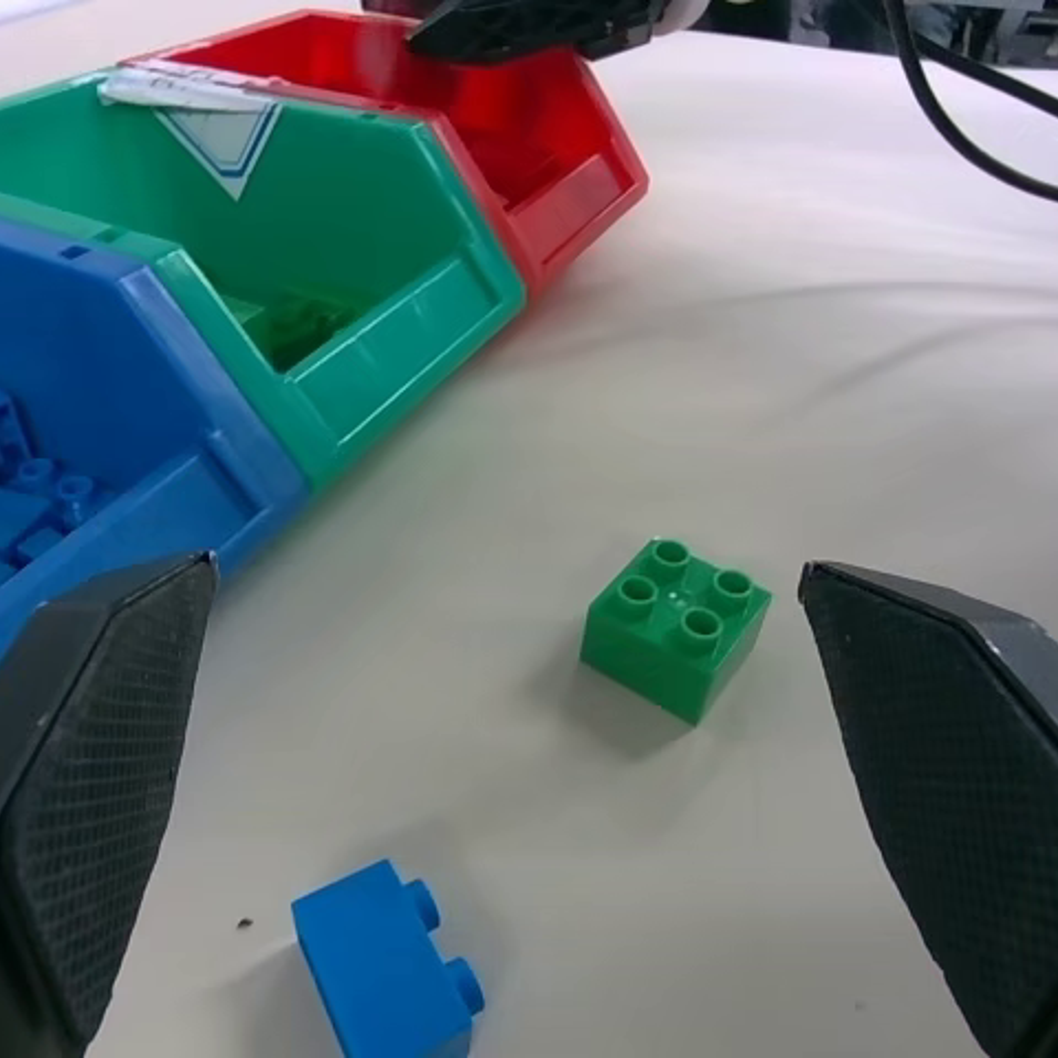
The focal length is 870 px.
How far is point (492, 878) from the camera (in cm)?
17.4
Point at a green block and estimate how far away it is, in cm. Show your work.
Position in the image: (673, 627)
Endpoints: (634, 691), (708, 563)
Span in the image = √((708 - 634)² + (691 - 563)²) = 148 px
True span ≈ 3.6 cm
Distance = focal length · true span / span in the image = 870 · 3.6 / 148 = 21.2 cm
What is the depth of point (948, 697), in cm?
7.5
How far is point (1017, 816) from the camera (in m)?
0.066
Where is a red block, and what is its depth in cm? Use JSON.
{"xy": [541, 148], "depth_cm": 38.2}
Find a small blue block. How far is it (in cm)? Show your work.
Position in the image: (397, 1003)
Endpoints: (322, 999), (436, 952)
Span in the image = √((436 - 322)² + (999 - 952)²) = 123 px
True span ≈ 2.0 cm
Distance = focal length · true span / span in the image = 870 · 2.0 / 123 = 14.1 cm
